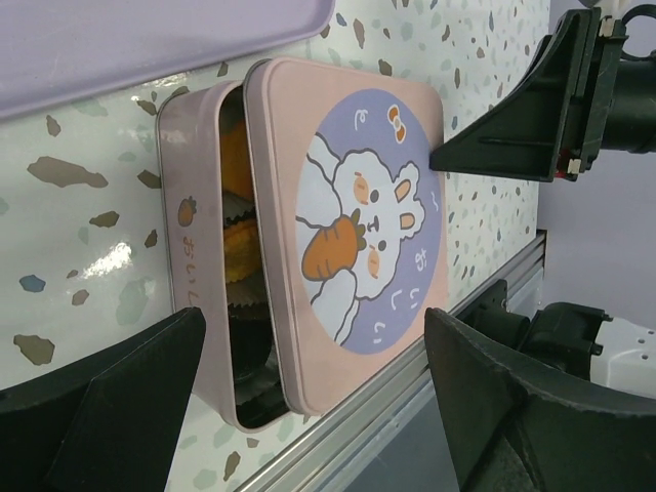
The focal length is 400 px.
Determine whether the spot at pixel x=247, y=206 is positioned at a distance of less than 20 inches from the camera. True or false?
True
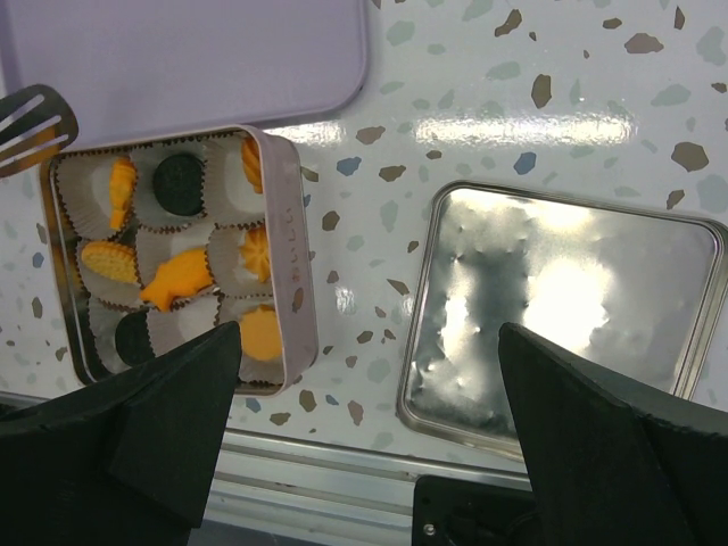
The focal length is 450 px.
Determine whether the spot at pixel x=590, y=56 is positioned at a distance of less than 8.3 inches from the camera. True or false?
False
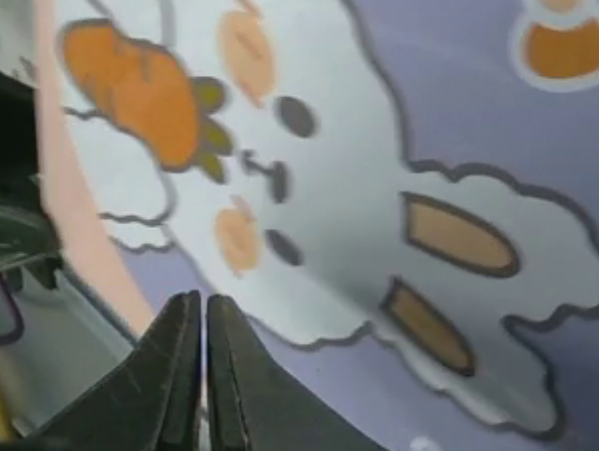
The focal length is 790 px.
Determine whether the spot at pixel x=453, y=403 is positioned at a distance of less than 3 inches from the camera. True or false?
False
